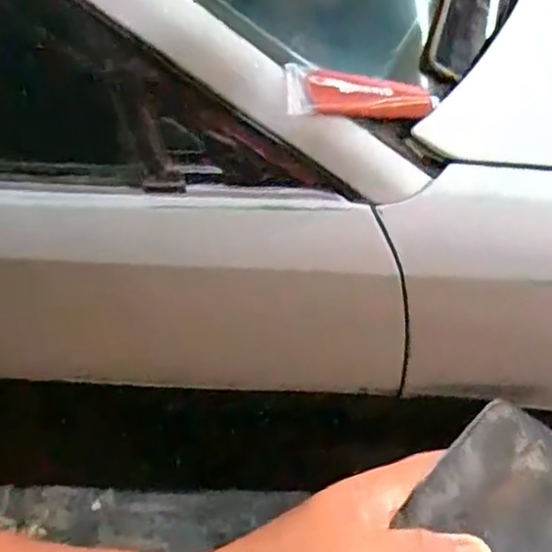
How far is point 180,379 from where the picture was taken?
3.621ft

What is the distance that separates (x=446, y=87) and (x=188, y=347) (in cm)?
54.2

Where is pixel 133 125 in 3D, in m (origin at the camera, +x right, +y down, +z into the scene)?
(-0.155, -0.168, 0.789)

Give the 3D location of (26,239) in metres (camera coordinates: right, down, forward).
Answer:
(-0.286, -0.044, 0.843)

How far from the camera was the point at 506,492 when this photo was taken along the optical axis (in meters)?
0.293

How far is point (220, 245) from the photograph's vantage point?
0.816m

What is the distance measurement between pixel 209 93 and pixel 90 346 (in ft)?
1.738

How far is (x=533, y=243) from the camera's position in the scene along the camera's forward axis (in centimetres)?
74.8

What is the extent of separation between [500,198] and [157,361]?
60.6 cm

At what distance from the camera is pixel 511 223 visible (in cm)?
73.7

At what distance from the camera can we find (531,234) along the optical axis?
74.2 cm

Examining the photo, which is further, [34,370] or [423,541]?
[34,370]

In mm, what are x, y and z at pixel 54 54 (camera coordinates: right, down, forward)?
(-243, -248, 801)

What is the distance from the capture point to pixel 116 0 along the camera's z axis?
2.286ft

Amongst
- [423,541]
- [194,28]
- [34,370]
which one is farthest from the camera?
[34,370]

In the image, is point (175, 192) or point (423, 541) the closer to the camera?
point (423, 541)

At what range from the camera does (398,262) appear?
0.784 metres

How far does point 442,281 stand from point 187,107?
35.1cm

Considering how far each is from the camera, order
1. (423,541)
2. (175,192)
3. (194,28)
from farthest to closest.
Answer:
(175,192) > (194,28) > (423,541)

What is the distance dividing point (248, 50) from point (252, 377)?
498 millimetres

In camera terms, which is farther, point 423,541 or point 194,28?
point 194,28

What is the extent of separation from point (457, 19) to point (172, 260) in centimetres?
45.0

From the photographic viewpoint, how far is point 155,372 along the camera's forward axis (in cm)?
111.3
